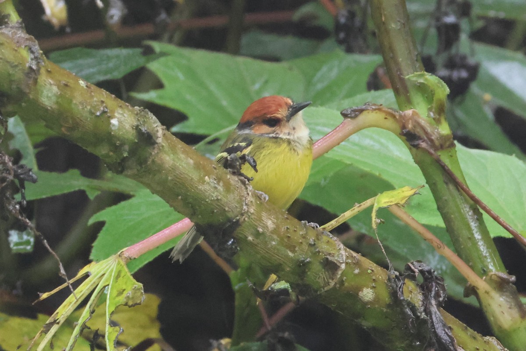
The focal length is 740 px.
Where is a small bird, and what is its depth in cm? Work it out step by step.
Pixel: (264, 155)
Opposite edges: (181, 261), (308, 102)
Size in the image = √((308 - 181)² + (261 - 102)²) = 203 px
Physical size ≈ 9.4 cm
Depth = focal length · physical size / size in the image = 740 · 9.4 / 203 = 34.3 cm
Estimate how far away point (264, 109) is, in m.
0.37
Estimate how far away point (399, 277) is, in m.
0.26
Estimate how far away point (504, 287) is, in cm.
28.1
